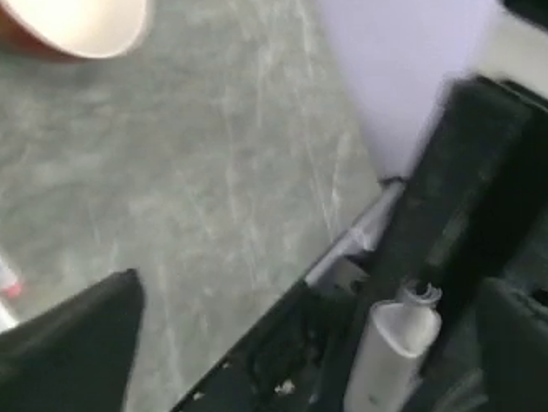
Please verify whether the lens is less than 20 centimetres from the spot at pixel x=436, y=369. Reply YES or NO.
YES
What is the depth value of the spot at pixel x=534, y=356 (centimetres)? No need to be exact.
The camera is 10 centimetres from the spot at pixel x=534, y=356.
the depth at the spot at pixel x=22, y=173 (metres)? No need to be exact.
Its depth is about 0.39 metres.
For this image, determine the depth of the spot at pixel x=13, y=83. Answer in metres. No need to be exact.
Looks like 0.39 metres.
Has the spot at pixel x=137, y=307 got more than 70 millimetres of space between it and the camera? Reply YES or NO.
YES
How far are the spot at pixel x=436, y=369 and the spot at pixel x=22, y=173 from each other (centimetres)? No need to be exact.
Approximately 30 centimetres.
